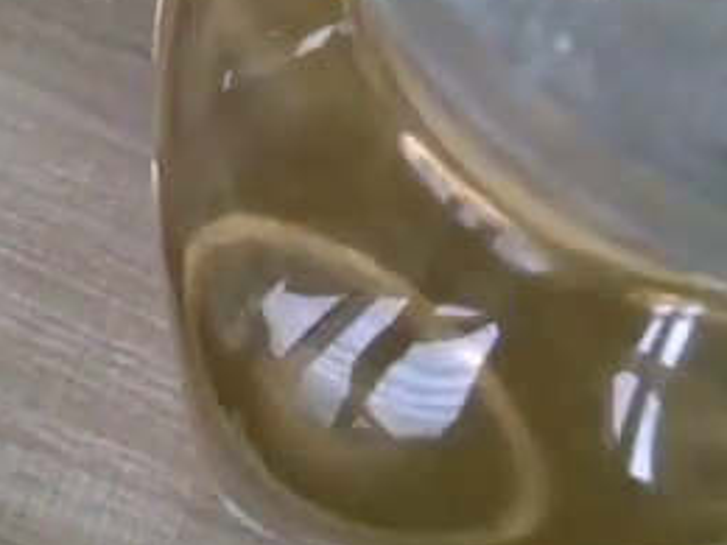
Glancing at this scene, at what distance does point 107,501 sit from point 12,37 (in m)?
0.12

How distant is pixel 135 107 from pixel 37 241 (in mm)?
42

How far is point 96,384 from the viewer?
7.75 inches

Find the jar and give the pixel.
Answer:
[445, 333]

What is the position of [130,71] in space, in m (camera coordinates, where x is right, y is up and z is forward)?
(-0.060, 0.052, 0.224)

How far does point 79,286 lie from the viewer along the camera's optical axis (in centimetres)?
20.4

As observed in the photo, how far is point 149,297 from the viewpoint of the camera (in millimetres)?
205

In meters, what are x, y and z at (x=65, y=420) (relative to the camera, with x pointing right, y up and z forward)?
(-0.065, -0.032, 0.193)

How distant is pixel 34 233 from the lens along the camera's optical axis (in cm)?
20.6

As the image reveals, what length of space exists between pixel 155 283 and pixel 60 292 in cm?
2.2

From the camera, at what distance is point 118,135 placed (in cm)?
21.8

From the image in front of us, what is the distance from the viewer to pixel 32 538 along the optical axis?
185 millimetres

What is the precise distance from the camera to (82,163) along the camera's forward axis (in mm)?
214

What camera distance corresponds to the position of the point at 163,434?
0.20 metres
